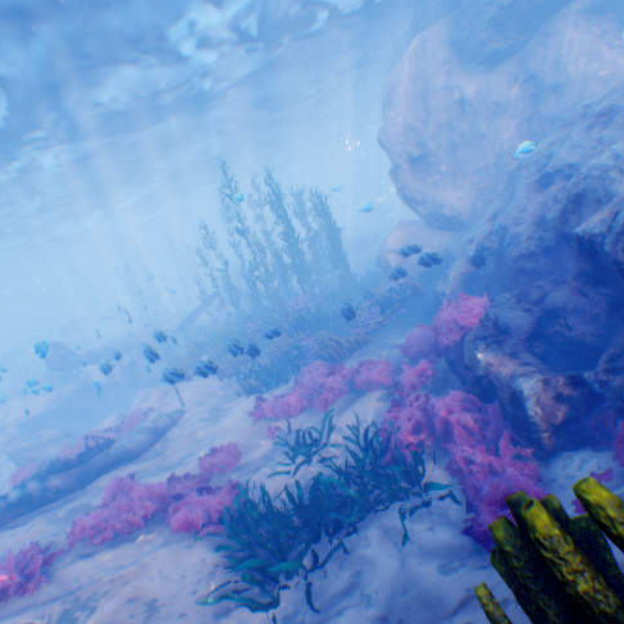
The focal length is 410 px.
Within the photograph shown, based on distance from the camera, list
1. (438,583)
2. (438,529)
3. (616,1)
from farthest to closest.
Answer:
1. (616,1)
2. (438,529)
3. (438,583)

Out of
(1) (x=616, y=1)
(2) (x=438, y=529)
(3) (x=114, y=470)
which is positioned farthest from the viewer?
(1) (x=616, y=1)

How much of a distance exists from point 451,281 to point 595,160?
5.28 metres

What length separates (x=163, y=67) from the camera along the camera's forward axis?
56.0ft

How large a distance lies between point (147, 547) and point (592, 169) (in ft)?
36.0

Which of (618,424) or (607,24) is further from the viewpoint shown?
(607,24)

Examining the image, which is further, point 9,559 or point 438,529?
point 9,559

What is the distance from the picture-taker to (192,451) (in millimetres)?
11624

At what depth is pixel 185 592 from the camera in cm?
630

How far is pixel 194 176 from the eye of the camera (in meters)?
39.6

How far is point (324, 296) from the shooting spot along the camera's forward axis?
19148 mm

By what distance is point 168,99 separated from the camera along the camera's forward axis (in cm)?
2031

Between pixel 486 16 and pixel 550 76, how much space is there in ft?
10.7

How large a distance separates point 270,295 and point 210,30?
10752 millimetres

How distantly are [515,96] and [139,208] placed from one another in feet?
131

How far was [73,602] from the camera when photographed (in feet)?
20.9

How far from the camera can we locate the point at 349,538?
6593mm

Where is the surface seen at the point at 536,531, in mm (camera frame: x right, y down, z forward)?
(1116, 1098, 2044)

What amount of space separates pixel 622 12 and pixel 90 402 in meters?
31.7

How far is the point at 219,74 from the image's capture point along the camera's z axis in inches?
780

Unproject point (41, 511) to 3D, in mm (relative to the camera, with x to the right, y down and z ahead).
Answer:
(-6616, 4903, 9622)

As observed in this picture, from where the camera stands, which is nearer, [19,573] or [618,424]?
[618,424]

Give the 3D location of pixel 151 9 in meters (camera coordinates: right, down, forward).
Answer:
(-5.11, -9.57, 13.24)
